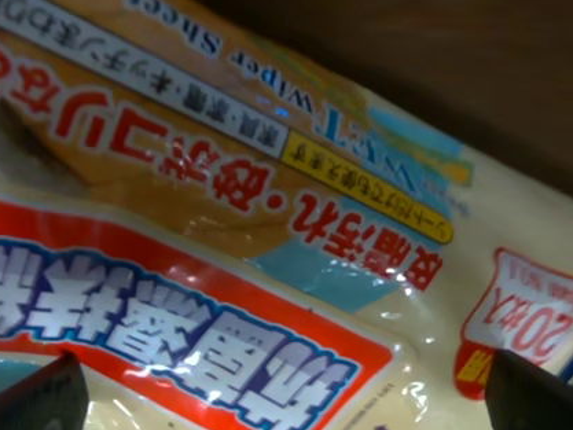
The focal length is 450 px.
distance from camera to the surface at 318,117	0.084 meters
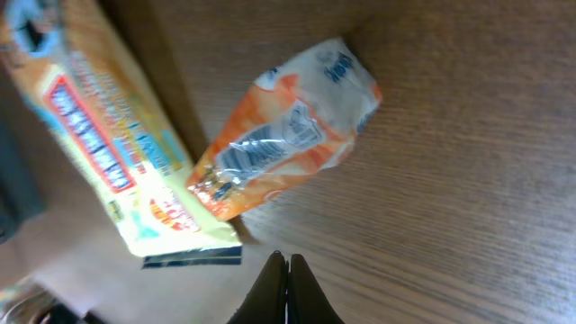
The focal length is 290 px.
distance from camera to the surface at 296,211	0.169 meters
